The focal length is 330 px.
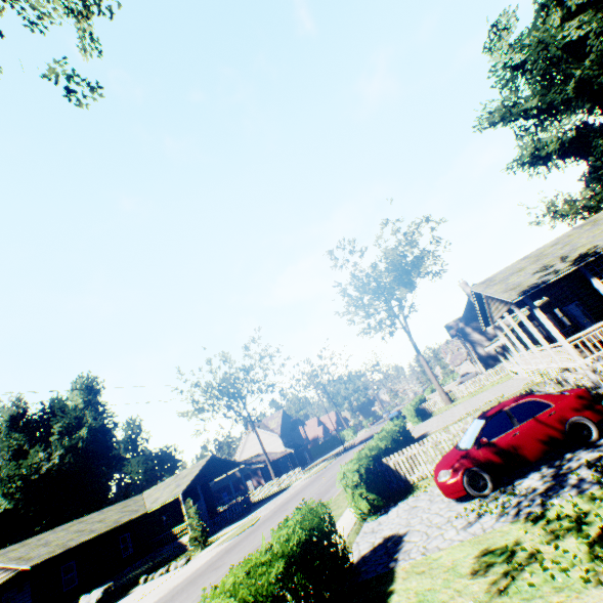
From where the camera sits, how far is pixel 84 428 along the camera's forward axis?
44.8 meters

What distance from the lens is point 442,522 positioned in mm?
8774

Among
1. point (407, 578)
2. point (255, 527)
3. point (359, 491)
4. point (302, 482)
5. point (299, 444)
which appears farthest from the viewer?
point (299, 444)

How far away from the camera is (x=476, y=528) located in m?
7.58

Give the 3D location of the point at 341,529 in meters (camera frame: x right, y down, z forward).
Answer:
(1.43, 8.30, 12.24)

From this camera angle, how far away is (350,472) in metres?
12.2

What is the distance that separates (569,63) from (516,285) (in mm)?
36728

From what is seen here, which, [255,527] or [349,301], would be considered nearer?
[255,527]

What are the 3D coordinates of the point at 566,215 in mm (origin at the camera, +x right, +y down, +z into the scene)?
(38296, -12532, 47935)

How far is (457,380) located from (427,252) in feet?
104

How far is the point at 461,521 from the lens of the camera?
27.2ft

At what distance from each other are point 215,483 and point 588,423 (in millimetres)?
56741

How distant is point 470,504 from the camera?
8.82 metres

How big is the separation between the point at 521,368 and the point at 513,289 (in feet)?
41.6

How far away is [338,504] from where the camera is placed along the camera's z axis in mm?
16519

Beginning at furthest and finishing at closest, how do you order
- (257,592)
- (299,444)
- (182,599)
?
(299,444), (182,599), (257,592)

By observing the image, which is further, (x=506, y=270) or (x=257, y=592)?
(x=506, y=270)

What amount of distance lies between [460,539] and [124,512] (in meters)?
35.5

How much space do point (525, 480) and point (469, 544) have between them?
277 centimetres

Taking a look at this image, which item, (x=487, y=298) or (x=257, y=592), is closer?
(x=257, y=592)

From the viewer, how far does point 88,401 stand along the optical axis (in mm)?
49662

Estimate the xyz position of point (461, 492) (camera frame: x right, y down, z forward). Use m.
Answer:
(4.31, 5.17, 9.15)

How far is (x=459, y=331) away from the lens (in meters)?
44.8
